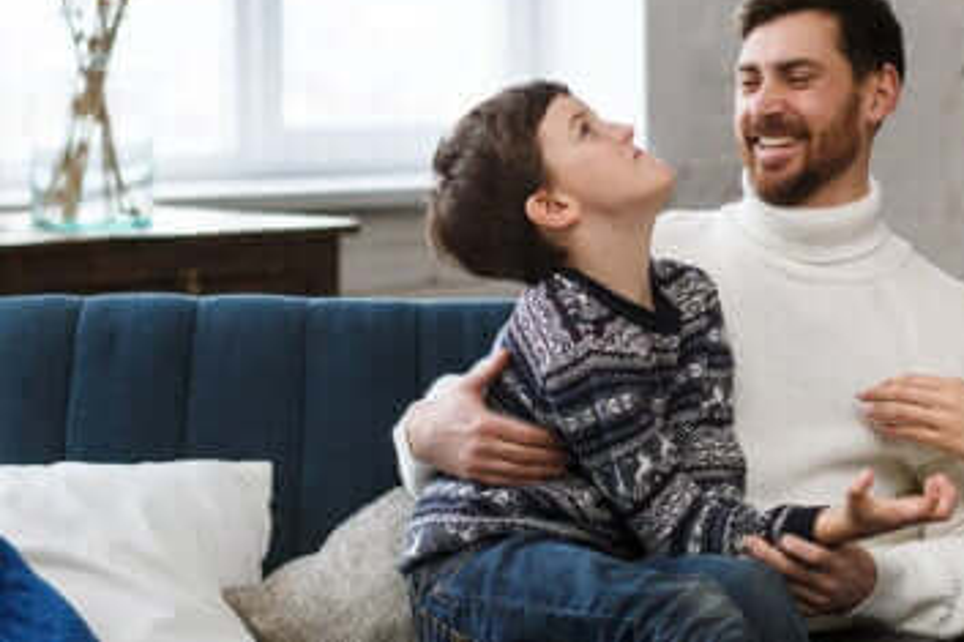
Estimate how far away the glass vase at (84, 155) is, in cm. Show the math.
Opposite edges: (89, 74), (89, 231)
Real size ~ 27.4 cm
Size in the image = 231 - 74 = 157 px
Focal length ~ 2120 px
Depth = focal length * real size / size in the image = 2120 * 27.4 / 157 = 370.0 cm
